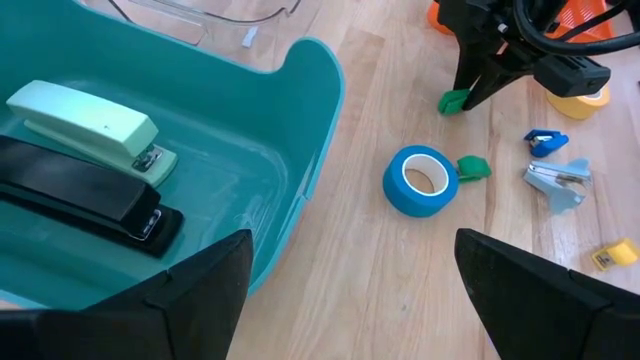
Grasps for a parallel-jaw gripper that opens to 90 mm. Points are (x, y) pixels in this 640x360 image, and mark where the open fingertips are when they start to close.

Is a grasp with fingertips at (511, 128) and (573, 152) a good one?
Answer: Yes

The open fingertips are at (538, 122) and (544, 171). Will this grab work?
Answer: No

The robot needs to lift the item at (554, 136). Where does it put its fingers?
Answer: [[513, 146], [572, 145]]

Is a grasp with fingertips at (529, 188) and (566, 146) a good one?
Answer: No

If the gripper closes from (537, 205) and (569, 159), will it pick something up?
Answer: Yes

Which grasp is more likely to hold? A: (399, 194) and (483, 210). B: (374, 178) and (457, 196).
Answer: B

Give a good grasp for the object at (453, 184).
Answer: [[381, 155], [453, 214]]

